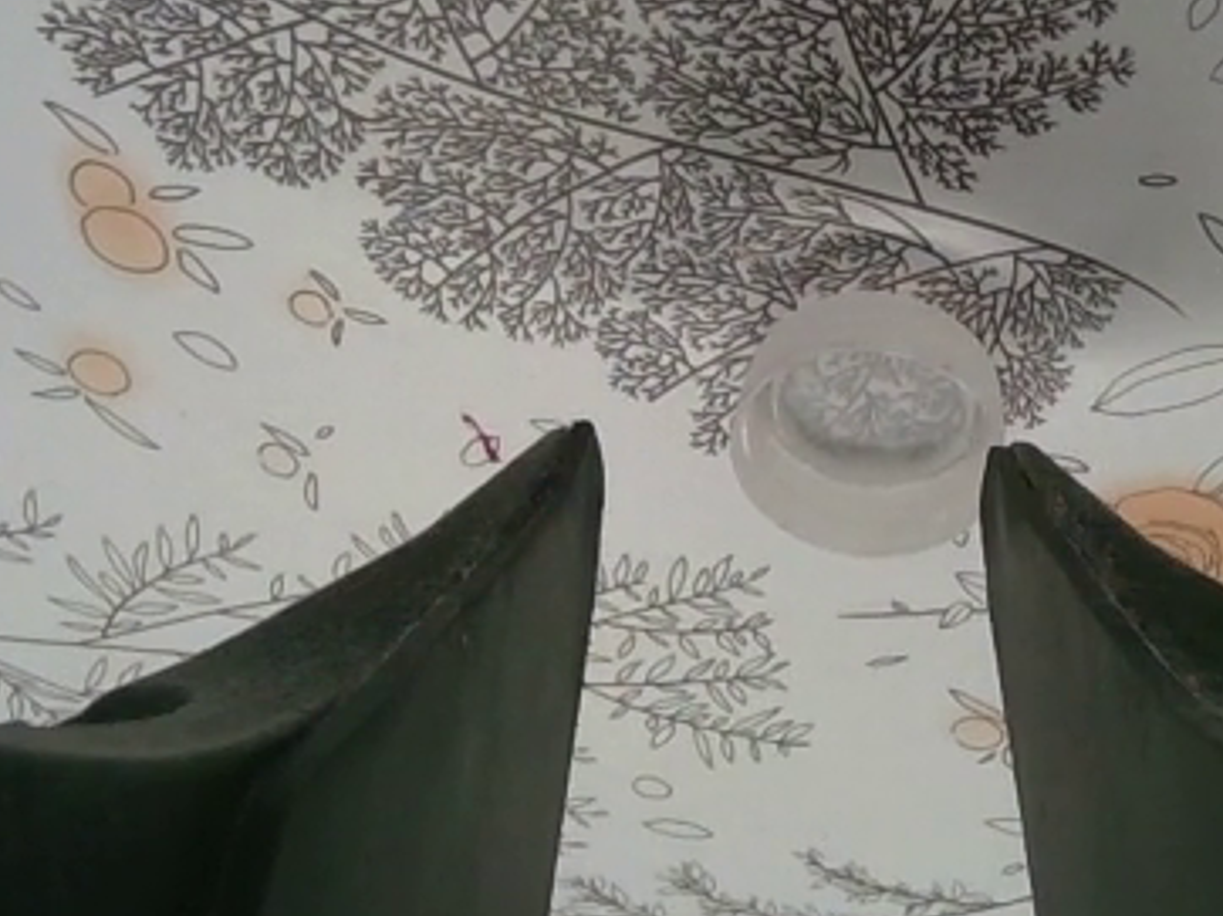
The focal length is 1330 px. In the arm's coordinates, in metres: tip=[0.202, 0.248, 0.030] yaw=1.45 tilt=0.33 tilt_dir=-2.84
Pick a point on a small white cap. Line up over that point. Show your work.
Small white cap: pixel (869, 414)
Where the gripper would land: (812, 360)
Gap right in the picture ≈ 0.008 m
Gap up in the picture ≈ -0.008 m
Picture right, in the arm's axes = (cos(yaw), sin(yaw)) = (cos(1.45), sin(1.45)) = (0.121, 0.993)
Picture up, in the arm's axes = (-sin(yaw), cos(yaw)) = (-0.993, 0.121)
Move = gap right × picture right + gap up × picture up = 0.008 × (0.121, 0.993) + (-0.008) × (-0.993, 0.121) = (0.009, 0.007) m
Goal = tip + move = (0.202, 0.248) + (0.009, 0.007) = (0.211, 0.255) m
Distance to move = √(0.009² + 0.007²) = 0.011 m
Lined up before moving (within 0.02 m)? 0.011 < 0.02, so yes
